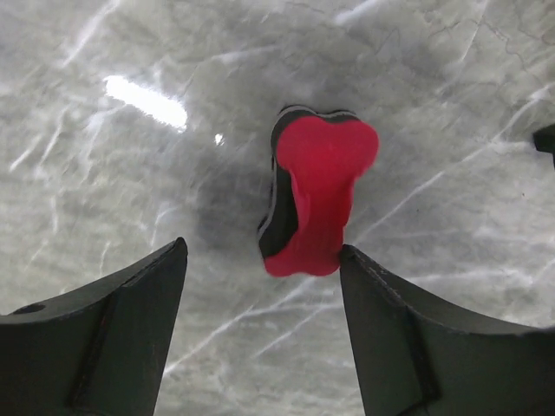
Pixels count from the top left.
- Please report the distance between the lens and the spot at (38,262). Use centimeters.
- 17.4 cm
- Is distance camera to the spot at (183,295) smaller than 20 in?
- yes
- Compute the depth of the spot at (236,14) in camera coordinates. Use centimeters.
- 12.0 cm
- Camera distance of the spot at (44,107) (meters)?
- 0.136 m
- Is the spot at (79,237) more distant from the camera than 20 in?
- no
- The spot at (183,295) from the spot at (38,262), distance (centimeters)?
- 7.6 cm
